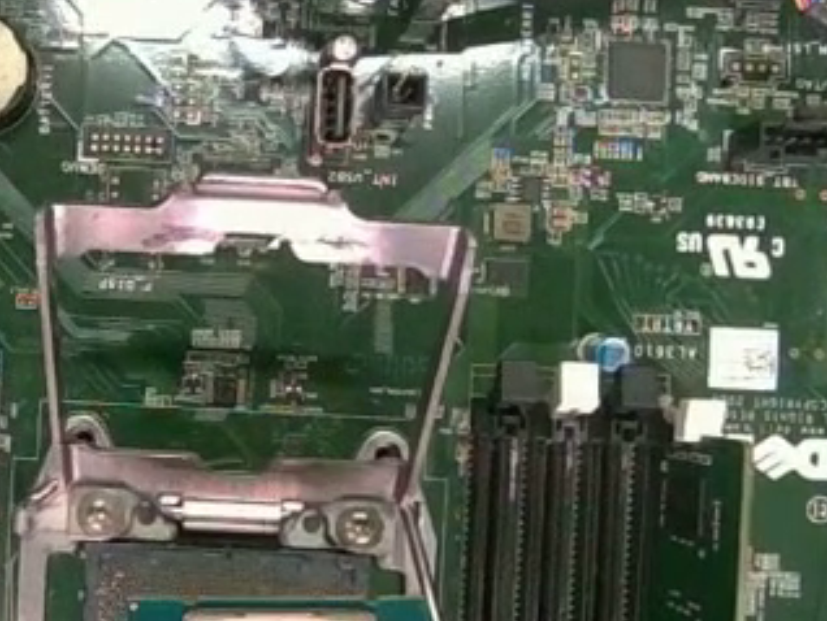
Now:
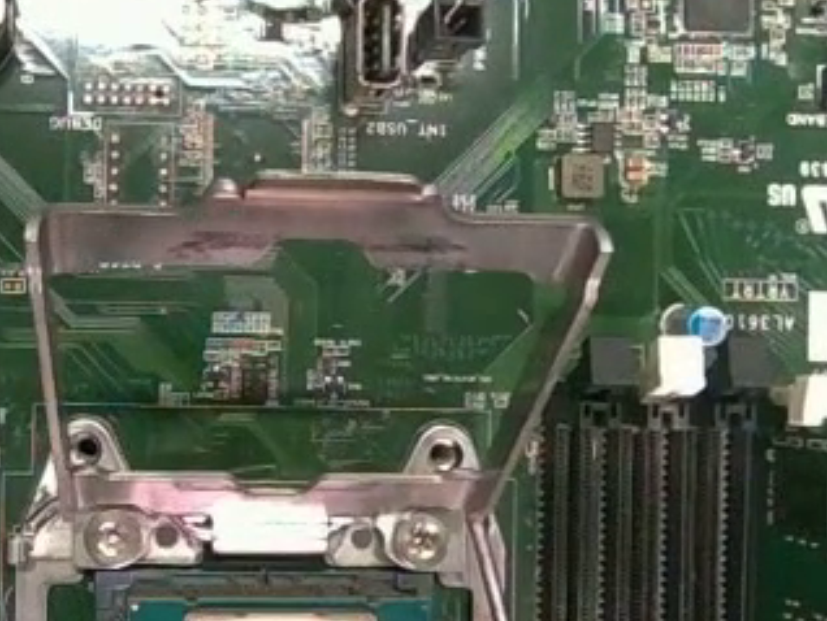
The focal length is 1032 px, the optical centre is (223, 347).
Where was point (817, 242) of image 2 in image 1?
[720, 284]
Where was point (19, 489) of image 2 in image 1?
[26, 472]
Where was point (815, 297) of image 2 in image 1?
[715, 332]
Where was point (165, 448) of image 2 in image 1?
[147, 440]
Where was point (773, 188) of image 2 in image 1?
[682, 236]
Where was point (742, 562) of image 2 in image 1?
[639, 558]
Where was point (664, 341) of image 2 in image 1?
[566, 364]
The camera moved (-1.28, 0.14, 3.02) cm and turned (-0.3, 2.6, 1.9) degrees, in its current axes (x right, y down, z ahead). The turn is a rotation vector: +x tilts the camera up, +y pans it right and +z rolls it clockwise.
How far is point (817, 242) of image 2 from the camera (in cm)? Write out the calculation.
Match in image 1: (720, 284)
Lens distortion: small
With the camera's turn undone = (720, 284) rotated by (0.3, -2.6, -1.9) degrees = (661, 265)
Disparity in x = 661 - 817 = -156 px
Pixels from centre = 661 - 223 = 438 px
Depth = (focal length · move right - pixels from centre · move ahead) / disparity = (1032 · (-1.28) - 438 · 3.02) / (-156) = (-1320.96 - 1322.76) / (-156) = -2643.72 / (-156) = 16.9 cm
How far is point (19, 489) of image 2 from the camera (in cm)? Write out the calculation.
Match in image 1: (26, 472)
Lens distortion: small
With the camera's turn undone = (26, 472) rotated by (0.3, -2.6, -1.9) degrees = (-19, 475)
Disparity in x = -19 - 19 = -38 px
Pixels from centre = -19 - 223 = -242 px
Depth = (focal length · move right - pixels from centre · move ahead) / disparity = (1032 · (-1.28) - (-242) · 3.02) / (-38) = (-1320.96 - (-730.84)) / (-38) = -590.12 / (-38) = 15.5 cm
